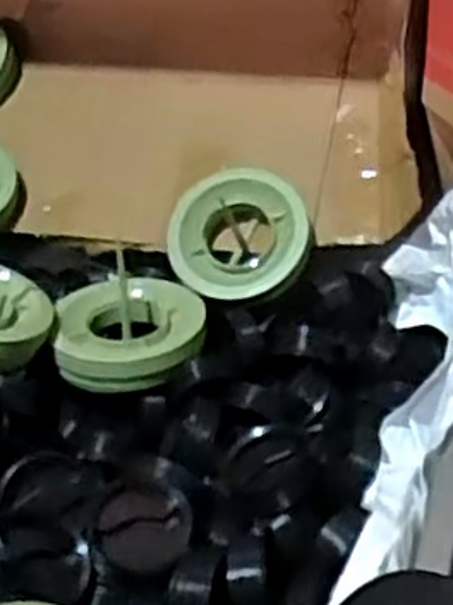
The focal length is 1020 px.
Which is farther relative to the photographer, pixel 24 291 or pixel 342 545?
pixel 24 291

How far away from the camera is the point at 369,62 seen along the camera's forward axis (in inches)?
39.83

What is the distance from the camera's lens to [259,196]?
956mm

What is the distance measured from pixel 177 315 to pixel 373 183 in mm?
239

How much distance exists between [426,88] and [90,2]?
0.462 meters

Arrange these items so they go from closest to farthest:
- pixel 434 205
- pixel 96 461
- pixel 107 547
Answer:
pixel 107 547 < pixel 96 461 < pixel 434 205

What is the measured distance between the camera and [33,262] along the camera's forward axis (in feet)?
3.411

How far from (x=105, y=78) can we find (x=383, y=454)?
0.534 m

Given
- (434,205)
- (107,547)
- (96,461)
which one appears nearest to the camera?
(107,547)

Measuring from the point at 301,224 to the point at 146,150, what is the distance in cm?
21.1

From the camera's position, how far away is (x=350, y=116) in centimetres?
101.3

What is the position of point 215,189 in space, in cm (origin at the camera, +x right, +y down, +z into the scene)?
(-1.0, -10.4, 94.5)

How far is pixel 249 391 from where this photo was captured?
83.5 centimetres

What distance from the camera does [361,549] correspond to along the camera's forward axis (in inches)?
25.83

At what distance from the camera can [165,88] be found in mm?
1073

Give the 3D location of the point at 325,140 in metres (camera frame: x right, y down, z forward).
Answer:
(0.099, -0.163, 1.015)

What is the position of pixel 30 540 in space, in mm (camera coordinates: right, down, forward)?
(-131, 156, 725)

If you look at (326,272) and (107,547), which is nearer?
(107,547)

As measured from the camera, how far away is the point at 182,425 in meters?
0.806

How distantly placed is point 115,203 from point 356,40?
0.973 feet

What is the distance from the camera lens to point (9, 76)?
44.53 inches

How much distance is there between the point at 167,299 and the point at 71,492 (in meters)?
0.229
